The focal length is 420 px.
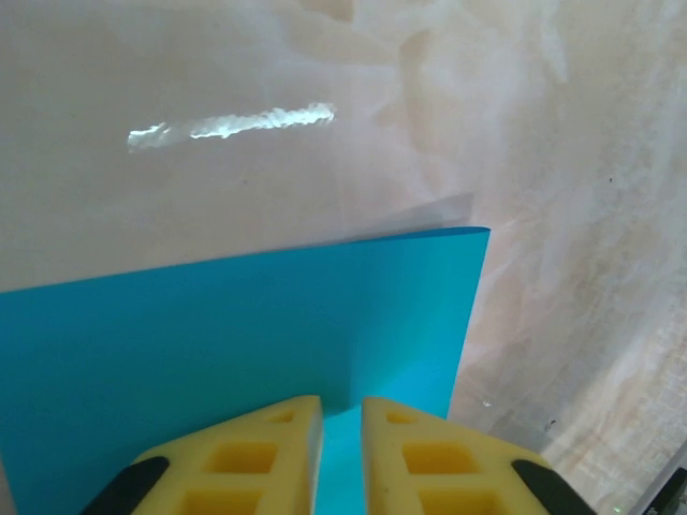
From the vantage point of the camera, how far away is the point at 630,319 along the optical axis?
20.0 centimetres

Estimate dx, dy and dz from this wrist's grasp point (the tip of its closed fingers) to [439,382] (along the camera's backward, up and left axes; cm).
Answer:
(-2.0, 0.2, -2.7)

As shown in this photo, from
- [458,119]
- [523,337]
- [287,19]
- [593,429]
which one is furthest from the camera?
[593,429]

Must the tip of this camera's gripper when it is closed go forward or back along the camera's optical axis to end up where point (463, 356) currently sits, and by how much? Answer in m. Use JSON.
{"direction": "forward", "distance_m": 0.029}

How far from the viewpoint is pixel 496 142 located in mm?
100

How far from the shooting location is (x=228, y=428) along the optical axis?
7.4cm

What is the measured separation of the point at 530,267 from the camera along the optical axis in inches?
5.08

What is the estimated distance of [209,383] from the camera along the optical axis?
7.4 centimetres

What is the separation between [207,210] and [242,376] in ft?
0.10

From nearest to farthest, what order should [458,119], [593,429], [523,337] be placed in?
[458,119]
[523,337]
[593,429]

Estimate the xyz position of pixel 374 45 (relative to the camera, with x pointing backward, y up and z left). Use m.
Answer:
(-0.073, 0.037, -0.006)

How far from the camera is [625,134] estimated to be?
138mm

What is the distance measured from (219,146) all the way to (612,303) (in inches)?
7.20

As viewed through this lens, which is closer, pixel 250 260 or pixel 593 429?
pixel 250 260

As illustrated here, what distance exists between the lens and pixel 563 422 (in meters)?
0.19

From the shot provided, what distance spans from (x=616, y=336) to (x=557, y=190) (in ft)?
0.37

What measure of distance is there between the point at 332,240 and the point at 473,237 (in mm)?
39

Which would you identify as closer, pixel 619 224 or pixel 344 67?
pixel 344 67

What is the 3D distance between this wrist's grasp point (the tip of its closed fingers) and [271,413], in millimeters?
20

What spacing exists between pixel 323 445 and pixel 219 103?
0.07m

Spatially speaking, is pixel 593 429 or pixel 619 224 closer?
pixel 619 224

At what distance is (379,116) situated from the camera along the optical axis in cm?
7.8

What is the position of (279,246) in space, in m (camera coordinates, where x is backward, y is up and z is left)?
(-0.074, 0.003, 0.010)

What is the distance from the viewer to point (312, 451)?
81 mm

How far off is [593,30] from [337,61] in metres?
0.08

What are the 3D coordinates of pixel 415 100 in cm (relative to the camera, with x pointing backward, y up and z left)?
(-8.2, 3.1, -1.5)

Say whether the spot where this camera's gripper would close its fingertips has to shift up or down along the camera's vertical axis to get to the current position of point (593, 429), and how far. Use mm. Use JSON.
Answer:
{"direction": "down", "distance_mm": 55}
